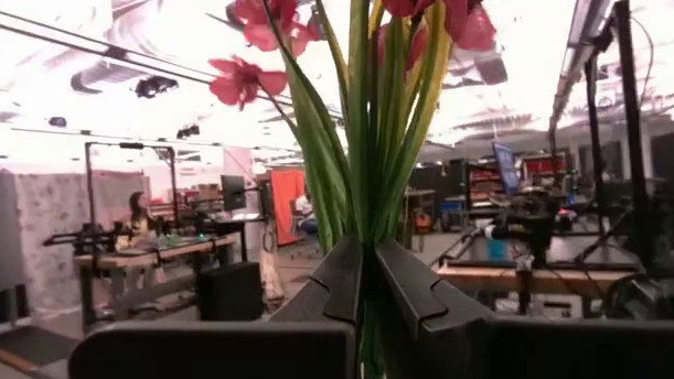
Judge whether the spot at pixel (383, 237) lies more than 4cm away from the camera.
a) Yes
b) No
a) Yes
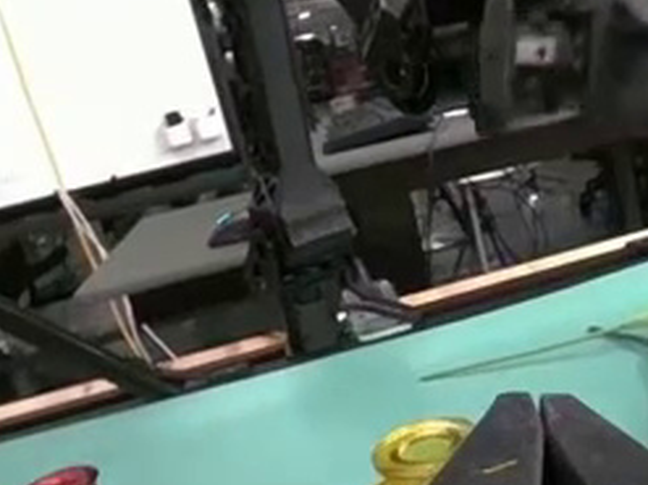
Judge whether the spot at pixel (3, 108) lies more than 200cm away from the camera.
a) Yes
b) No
a) Yes
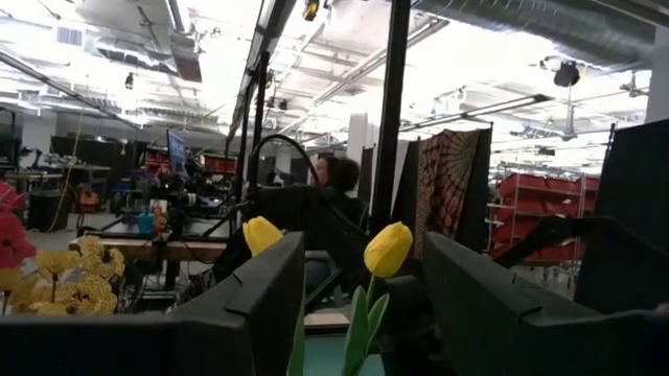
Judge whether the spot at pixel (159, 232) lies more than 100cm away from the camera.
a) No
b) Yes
b) Yes
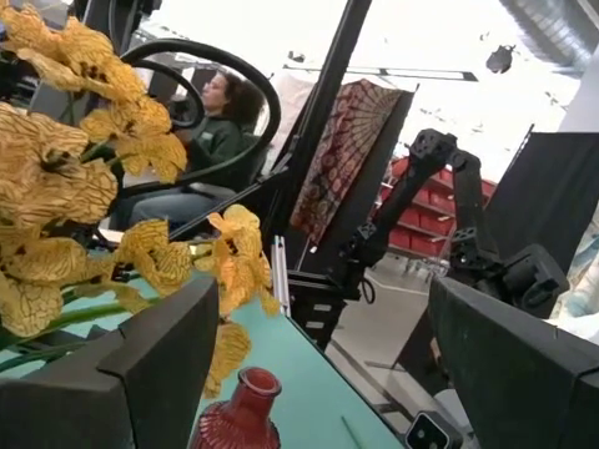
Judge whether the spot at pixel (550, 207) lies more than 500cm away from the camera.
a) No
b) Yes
a) No
